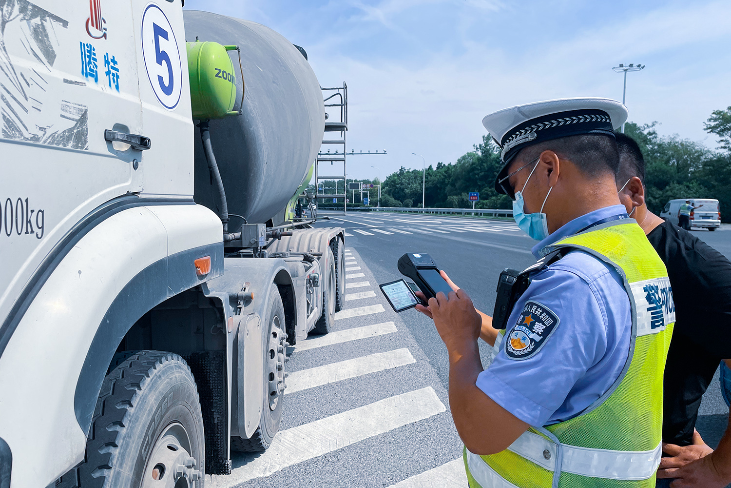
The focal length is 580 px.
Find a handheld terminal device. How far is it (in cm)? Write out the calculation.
Position in the image: (421, 280)
Edge pixels: (388, 301), (435, 266)
Size in pixels = √((435 - 388)² + (301 - 266)²) = 59 px
Real size ≈ 12.9 cm
Distance from the camera = focal length · real size / size in pixels = 580 · 12.9 / 59 = 126.8 cm
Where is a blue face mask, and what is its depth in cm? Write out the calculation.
Position in the image: (530, 219)
Edge pixels: (533, 167), (536, 240)
Size in pixels = √((536 - 533)² + (240 - 167)²) = 73 px
Real size ≈ 15.3 cm
Distance from the camera = focal length · real size / size in pixels = 580 · 15.3 / 73 = 121.6 cm
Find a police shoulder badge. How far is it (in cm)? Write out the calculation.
Position in the image: (530, 331)
Edge pixels: (511, 358), (547, 307)
Size in pixels = √((547 - 511)² + (358 - 307)²) = 62 px
Real size ≈ 10.0 cm
Distance from the camera = focal length · real size / size in pixels = 580 · 10.0 / 62 = 93.5 cm
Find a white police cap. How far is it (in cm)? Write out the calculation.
Position in the image: (551, 124)
Edge pixels: (491, 135), (625, 108)
Size in pixels = √((625 - 491)² + (135 - 108)²) = 137 px
Real size ≈ 26.2 cm
Distance from the camera = focal length · real size / size in pixels = 580 · 26.2 / 137 = 110.9 cm
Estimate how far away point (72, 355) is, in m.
0.942
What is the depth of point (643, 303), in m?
0.952
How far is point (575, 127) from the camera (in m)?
1.075
